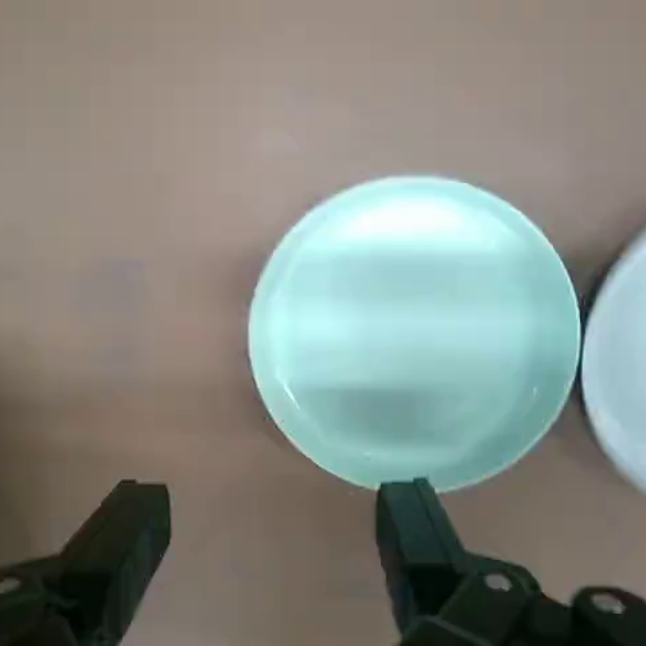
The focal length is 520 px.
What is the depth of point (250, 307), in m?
0.322
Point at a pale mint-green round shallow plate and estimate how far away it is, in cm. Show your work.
Pixel: (415, 326)
Endpoints: (249, 324), (578, 341)
Size in pixels = √((578 − 249)² + (341 − 324)²) = 329 px
True size ≈ 18.8 cm
Distance from the camera = focal length × true size / size in pixels = 520 × 18.8 / 329 = 29.7 cm
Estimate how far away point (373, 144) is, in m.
0.293
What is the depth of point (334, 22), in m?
0.282
